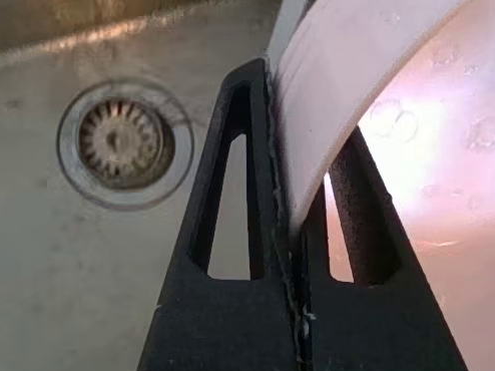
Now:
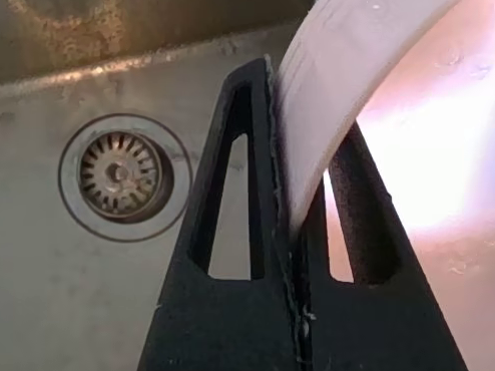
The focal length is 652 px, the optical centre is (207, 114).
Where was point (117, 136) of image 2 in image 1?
[115, 103]
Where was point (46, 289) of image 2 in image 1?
[49, 259]
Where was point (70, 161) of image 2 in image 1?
[68, 131]
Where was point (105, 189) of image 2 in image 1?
[106, 157]
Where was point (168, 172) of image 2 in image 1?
[169, 139]
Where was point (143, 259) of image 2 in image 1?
[149, 229]
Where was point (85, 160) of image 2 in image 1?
[84, 129]
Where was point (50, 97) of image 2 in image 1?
[44, 65]
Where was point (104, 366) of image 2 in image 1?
[111, 334]
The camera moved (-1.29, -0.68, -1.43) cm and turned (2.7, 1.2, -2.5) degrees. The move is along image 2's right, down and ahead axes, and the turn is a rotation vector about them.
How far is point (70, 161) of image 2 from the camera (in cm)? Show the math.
Same point in image 1: (68, 131)
Lens distortion: small
With the camera's turn undone = (68, 131) rotated by (-2.7, -1.2, 2.5) degrees = (52, 156)
Parallax in x = 52 - 70 = -18 px
Pixels from centre = 52 - 207 = -155 px
Depth = (focal length · move right - pixels from centre · move ahead) / parallax = (652 · (-1.29) - (-155) · (-1.43)) / (-18) = (-841.08 - 221.65) / (-18) = -1062.73 / (-18) = 59.0 cm
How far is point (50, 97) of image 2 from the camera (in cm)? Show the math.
Same point in image 1: (44, 65)
Lens distortion: small
With the camera's turn undone = (44, 65) rotated by (-2.7, -1.2, 2.5) degrees = (32, 88)
Parallax in x = 32 - 50 = -18 px
Pixels from centre = 32 - 207 = -175 px
Depth = (focal length · move right - pixels from centre · move ahead) / parallax = (652 · (-1.29) - (-175) · (-1.43)) / (-18) = (-841.08 - 250.25) / (-18) = -1091.33 / (-18) = 60.6 cm
